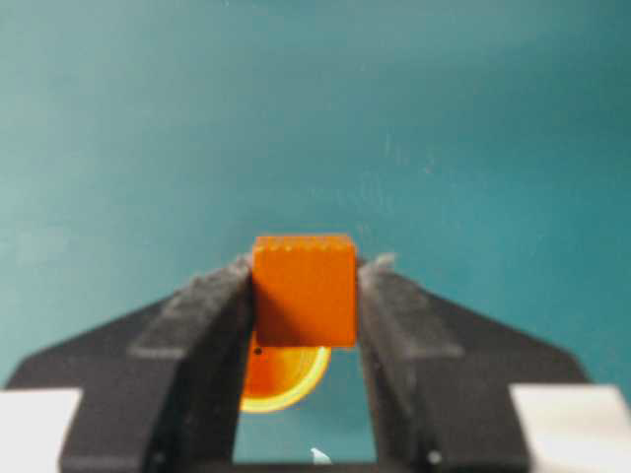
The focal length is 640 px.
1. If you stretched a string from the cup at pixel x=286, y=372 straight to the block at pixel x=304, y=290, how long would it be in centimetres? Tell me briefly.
They're about 15.2 cm apart.
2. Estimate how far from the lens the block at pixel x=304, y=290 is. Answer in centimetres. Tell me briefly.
13.8 cm or so.
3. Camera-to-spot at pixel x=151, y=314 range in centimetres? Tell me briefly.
Estimated at 10.1 cm.
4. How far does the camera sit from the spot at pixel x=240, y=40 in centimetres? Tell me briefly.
About 34.6 cm.
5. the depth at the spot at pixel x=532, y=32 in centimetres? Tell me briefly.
About 36.1 cm.
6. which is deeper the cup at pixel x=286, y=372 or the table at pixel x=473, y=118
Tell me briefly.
The table is the farther one.
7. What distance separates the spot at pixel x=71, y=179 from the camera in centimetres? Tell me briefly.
It's about 32.2 cm away.
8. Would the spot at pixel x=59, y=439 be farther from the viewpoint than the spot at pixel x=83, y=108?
no
